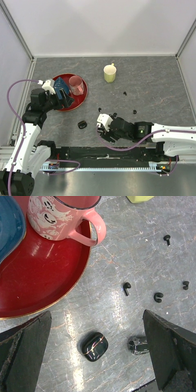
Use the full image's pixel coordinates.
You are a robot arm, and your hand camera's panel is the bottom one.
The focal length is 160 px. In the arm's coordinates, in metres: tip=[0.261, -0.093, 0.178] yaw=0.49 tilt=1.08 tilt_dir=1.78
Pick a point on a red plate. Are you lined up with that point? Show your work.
Red plate: pixel (46, 275)
Going straight down, the gripper lands at: (55, 313)
Offset right in the image ≈ -0.018 m
Offset up in the image ≈ 0.068 m
Image right, in the arm's axes = (cos(yaw), sin(yaw)) = (cos(0.49), sin(0.49)) = (0.882, 0.471)
Image up, in the arm's axes = (-sin(yaw), cos(yaw)) = (-0.471, 0.882)
Move = offset right * image right + offset up * image up = -0.018 * (0.882, 0.471) + 0.068 * (-0.471, 0.882) = (-0.048, 0.051) m
Goal = tip + move = (0.261, -0.093) + (-0.048, 0.051) = (0.213, -0.042) m
Length of the move = sqrt((-0.048)^2 + 0.051^2) = 0.070 m
Lined up (within 0.02 m)? 0.070 >= 0.02, so no
